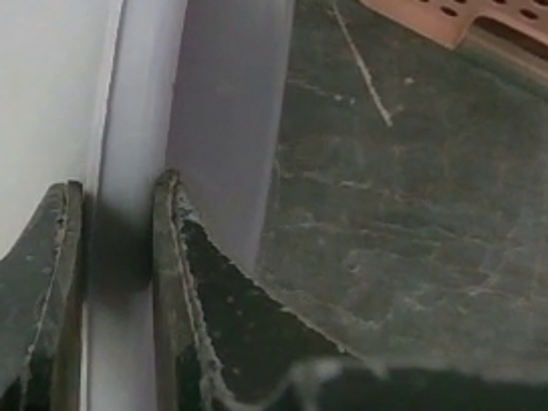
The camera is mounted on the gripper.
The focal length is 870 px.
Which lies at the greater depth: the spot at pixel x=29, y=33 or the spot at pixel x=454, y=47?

the spot at pixel x=454, y=47

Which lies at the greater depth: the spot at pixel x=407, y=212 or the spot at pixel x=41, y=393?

the spot at pixel x=407, y=212

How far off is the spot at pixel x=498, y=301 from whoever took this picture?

around 42.6 cm

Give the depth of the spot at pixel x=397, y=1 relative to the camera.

around 43.4 cm

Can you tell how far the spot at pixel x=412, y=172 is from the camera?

around 43.2 cm

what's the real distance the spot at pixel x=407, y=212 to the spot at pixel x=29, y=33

around 30.6 cm

